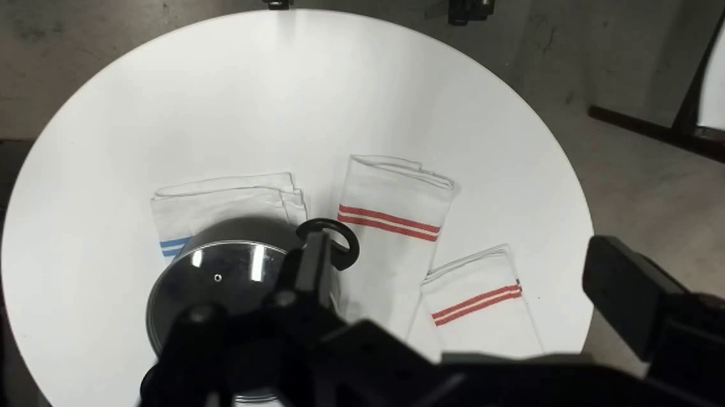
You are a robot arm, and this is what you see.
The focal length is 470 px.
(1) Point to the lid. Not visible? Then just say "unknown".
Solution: (214, 293)
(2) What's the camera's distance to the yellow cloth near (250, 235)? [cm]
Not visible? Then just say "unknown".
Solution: unknown
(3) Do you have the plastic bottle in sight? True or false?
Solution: false
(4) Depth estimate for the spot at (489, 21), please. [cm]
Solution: About 126.4 cm from the camera.
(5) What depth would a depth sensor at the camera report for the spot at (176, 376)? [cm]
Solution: The depth is 9.1 cm.
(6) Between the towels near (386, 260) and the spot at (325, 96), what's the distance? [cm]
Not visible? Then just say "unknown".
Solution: About 25.7 cm.
